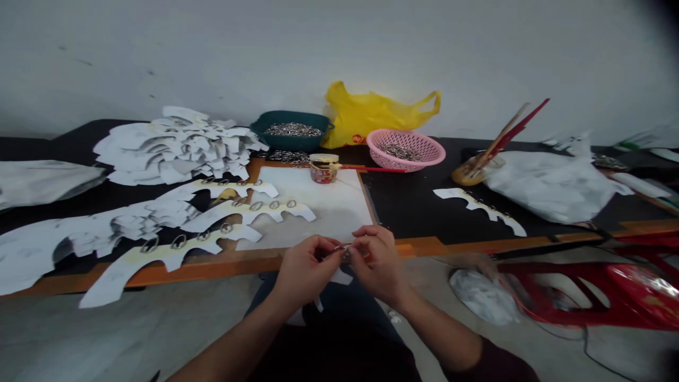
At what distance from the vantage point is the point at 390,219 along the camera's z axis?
0.422 m

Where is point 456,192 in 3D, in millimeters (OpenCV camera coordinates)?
(329, 9, 472)

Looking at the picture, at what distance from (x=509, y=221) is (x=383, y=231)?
40.4cm

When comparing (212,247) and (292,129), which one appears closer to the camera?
(212,247)

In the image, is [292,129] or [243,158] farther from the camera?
[292,129]

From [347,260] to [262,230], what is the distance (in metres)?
0.179

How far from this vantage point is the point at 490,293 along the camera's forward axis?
903 millimetres

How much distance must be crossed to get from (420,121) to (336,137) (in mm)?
264

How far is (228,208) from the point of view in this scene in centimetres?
34.1

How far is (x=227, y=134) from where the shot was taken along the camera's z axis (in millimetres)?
412

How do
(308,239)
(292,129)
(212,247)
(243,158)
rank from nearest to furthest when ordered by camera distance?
(308,239) < (212,247) < (243,158) < (292,129)

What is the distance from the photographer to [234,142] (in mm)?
408

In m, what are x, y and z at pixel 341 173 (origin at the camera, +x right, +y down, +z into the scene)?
(-0.001, -0.061, 0.467)

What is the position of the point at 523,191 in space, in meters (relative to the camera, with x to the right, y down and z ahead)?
(0.475, 0.004, 0.429)

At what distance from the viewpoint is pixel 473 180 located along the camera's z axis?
1.587 feet

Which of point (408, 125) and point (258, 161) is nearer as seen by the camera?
point (258, 161)

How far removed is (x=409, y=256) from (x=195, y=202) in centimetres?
45.3

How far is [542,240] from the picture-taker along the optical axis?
0.393 metres

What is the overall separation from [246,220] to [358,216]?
231mm

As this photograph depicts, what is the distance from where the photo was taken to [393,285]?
20.0 centimetres

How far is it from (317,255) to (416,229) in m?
0.285

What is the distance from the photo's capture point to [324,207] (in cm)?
37.5

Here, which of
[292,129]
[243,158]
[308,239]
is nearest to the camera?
[308,239]
